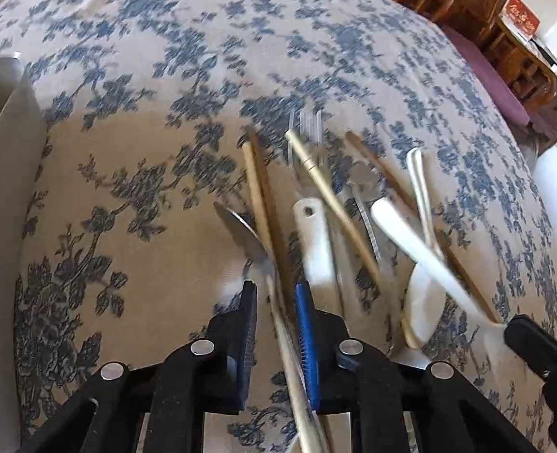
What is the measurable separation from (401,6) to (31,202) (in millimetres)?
699

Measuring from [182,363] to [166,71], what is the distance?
0.652 ft

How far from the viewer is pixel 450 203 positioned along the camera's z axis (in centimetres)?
22.5

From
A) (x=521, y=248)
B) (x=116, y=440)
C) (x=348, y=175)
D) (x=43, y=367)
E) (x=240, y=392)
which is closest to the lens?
(x=116, y=440)

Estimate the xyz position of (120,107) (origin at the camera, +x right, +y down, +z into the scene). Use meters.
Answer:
(-0.103, -0.076, 0.163)

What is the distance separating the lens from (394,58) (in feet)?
1.022

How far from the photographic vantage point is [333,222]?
0.169 metres

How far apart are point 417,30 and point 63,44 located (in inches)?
21.59

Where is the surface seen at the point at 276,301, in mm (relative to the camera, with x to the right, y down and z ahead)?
(-1, 37, 144)

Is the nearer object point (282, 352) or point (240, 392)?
point (240, 392)

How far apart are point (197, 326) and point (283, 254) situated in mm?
58

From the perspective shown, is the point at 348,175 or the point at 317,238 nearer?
the point at 317,238

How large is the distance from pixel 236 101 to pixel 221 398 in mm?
183

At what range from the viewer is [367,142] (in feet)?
0.715

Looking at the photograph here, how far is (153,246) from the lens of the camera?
138 millimetres

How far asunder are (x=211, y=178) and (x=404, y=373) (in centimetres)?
13.6

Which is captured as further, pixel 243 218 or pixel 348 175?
pixel 348 175

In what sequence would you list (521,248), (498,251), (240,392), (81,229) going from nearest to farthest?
(240,392) → (81,229) → (498,251) → (521,248)

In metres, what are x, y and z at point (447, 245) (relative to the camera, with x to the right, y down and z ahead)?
(0.131, 0.015, 0.204)

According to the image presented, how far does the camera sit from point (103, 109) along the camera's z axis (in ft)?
0.519

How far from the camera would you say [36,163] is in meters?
0.126

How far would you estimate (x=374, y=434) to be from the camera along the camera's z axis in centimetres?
4.6

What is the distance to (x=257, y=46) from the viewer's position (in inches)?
9.06
